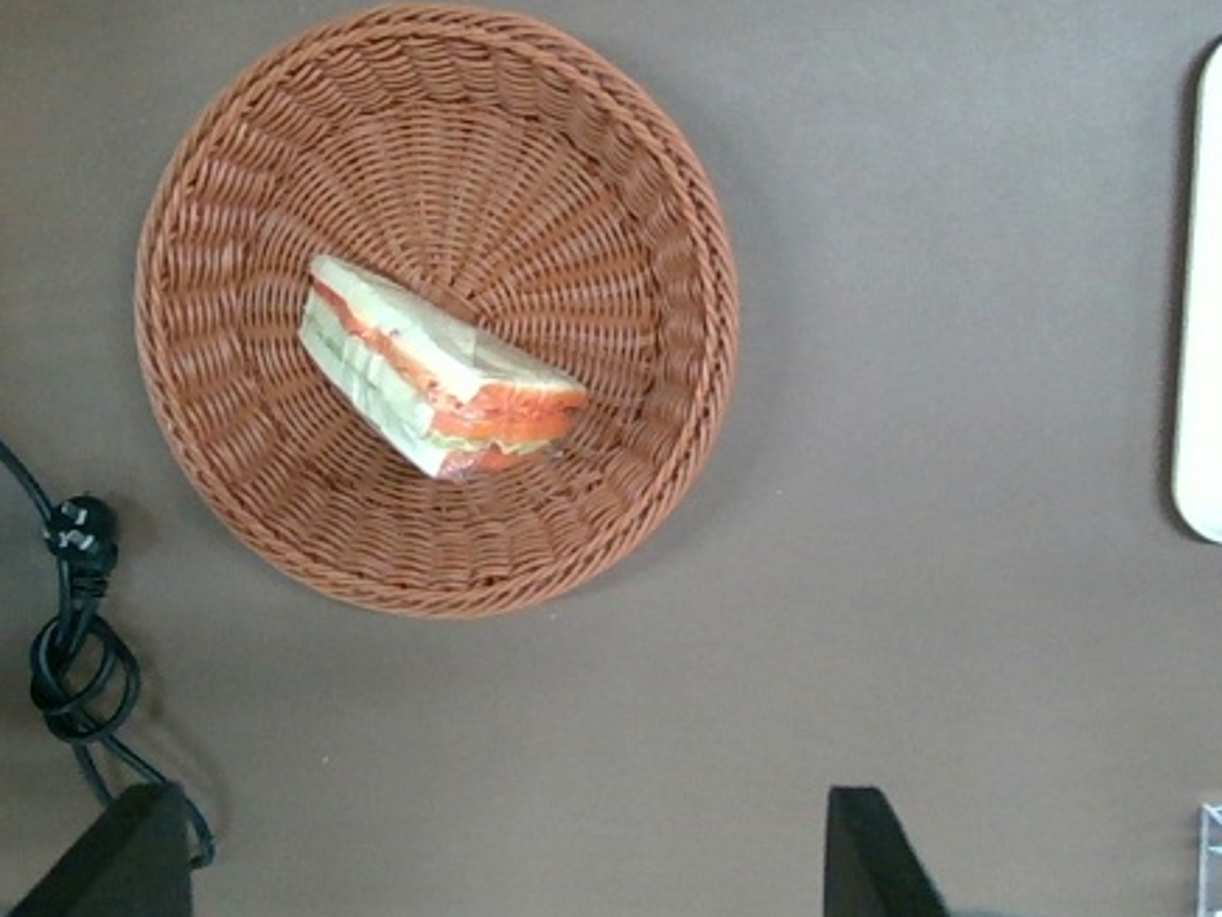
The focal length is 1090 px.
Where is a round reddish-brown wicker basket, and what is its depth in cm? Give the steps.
Pixel: (461, 152)
Opposite edges: (437, 7), (437, 615)
Size in the image = 615 - 7 = 608 px
True size ~ 29.2 cm
Depth = focal length * true size / size in the image = 1090 * 29.2 / 608 = 52.3 cm
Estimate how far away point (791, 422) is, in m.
0.578
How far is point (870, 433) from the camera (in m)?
0.578
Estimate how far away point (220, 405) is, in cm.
55.7
